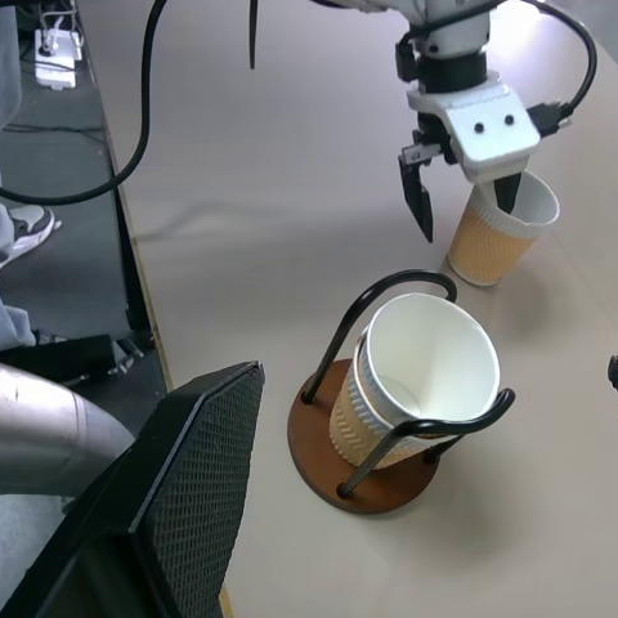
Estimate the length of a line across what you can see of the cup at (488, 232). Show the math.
Actual span: about 10.3 cm
Opposite edges: (454, 271), (537, 178)
Span in pixels = sqrt((537 - 454)^2 + (271 - 178)^2) = 125 px
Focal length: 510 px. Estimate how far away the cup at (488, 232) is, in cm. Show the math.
Depth = focal length * actual span / span in pixels = 510 * 10.3 / 125 = 42.0 cm
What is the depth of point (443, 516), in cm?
33.0
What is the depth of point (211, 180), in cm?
41.9
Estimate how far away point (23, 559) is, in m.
0.914
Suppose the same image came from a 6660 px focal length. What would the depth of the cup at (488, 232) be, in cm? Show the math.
Depth = focal length * actual span / span in pixels = 6660 * 10.3 / 125 = 548.8 cm
